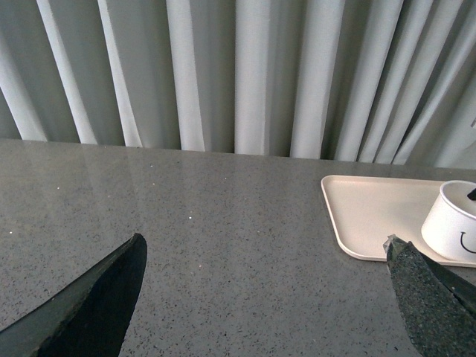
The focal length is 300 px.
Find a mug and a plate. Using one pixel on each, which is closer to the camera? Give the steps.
Mug: at (451, 224), depth ~ 40.0 cm
Plate: at (372, 216), depth ~ 50.3 cm
Depths: 40.0 < 50.3
Answer: mug
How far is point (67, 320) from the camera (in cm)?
6.2
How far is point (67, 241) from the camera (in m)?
0.438
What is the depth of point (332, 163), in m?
0.664
